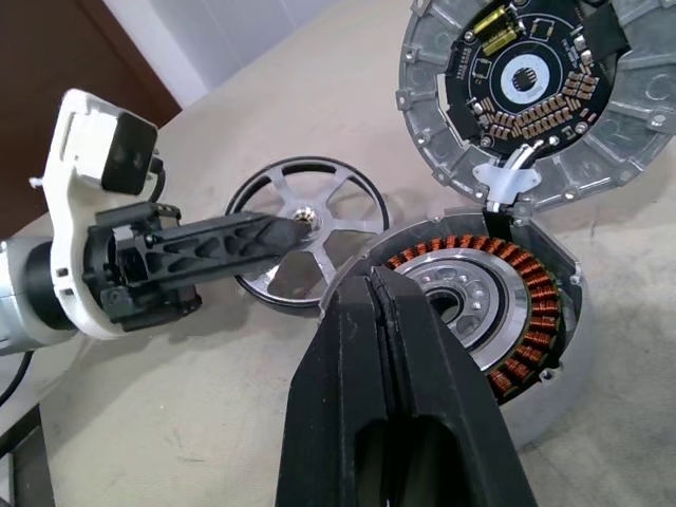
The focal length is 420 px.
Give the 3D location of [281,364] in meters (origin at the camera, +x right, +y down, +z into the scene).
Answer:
(-0.024, 0.052, 0.195)

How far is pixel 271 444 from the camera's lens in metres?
0.169

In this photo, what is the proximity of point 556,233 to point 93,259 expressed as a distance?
196 millimetres

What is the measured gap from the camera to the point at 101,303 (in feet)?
0.600

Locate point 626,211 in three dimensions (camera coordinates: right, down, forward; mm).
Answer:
(115, -16, 161)

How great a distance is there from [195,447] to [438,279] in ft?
0.432

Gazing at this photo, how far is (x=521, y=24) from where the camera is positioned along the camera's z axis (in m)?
0.130

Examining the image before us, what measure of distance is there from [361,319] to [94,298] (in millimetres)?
156

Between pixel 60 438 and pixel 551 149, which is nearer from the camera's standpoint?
pixel 551 149

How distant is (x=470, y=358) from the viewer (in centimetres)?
6.8

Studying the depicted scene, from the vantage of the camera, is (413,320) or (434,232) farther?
(434,232)

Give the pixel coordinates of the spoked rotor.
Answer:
[307, 241]

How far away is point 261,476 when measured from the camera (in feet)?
0.528

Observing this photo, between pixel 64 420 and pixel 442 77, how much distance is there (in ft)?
0.910

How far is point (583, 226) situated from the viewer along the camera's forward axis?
165 mm

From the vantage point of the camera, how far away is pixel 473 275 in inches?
5.72

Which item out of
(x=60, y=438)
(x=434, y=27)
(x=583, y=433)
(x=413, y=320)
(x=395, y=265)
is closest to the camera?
(x=413, y=320)

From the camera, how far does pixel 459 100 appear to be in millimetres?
150
